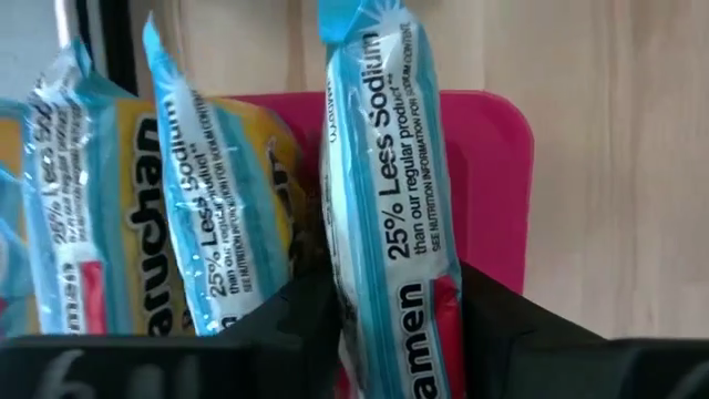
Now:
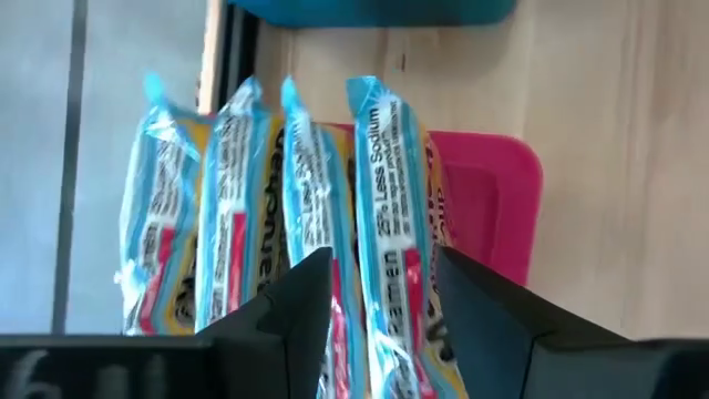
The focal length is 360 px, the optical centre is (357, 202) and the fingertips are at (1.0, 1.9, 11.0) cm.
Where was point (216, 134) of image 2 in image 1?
[31, 137]
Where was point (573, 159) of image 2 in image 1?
[548, 108]
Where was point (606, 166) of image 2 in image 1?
[587, 111]
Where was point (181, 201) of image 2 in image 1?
[5, 250]
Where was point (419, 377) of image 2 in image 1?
out of view
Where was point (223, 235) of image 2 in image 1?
[71, 295]
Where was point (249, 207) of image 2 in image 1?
[104, 251]
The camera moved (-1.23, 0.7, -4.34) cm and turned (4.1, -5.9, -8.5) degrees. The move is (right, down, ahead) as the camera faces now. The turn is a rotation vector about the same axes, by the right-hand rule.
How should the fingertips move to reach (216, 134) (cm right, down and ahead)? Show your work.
Same point in image 1: (31, 137)
Lens distortion: small
With the camera's turn undone = (31, 137) rotated by (-4.1, 5.9, 8.5) degrees = (106, 127)
Parallax in x = 106 - 216 = -110 px
Pixels from centre = 106 - 357 = -251 px
Depth = (focal length · move right - pixels from centre · move ahead) / parallax = (360 · (-1.23) - (-251) · (-4.34)) / (-110) = (-442.8 - 1089.34) / (-110) = -1532.14 / (-110) = 13.9 cm
Right of the camera = (x - centre x) · depth / focal length = (216 - 357) · 13.9 / 360 = -5.4 cm
Down from the camera = (y - centre y) · depth / focal length = (134 - 202) · 13.9 / 360 = -2.6 cm
Offset = (right, down, depth) - fingertips = (-5.4, -2.6, 13.9) - (1.0, 1.9, 11.0) = (-6.4, -4.5, 2.9) cm
Would closing now pinch that exact spot? no
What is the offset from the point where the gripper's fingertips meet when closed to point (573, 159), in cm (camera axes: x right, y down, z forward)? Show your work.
Same point in image 1: (548, 108)
Lens distortion: small
With the camera's turn undone = (548, 108) rotated by (-4.1, 5.9, 8.5) degrees = (606, 163)
Parallax in x = 606 - 573 = 33 px
Pixels from centre = 606 - 357 = 249 px
Depth = (focal length · move right - pixels from centre · move ahead) / parallax = (360 · (-1.23) - 249 · (-4.34)) / 33 = (-442.8 - (-1080.66)) / 33 = 637.86 / 33 = 19.3 cm
Right of the camera ≈ 11.7 cm
Down from the camera ≈ -2.4 cm
Offset = (right, down, depth) - fingertips = (11.7, -2.4, 19.3) - (1.0, 1.9, 11.0) = (10.7, -4.3, 8.3) cm
Would closing now pinch that exact spot? no
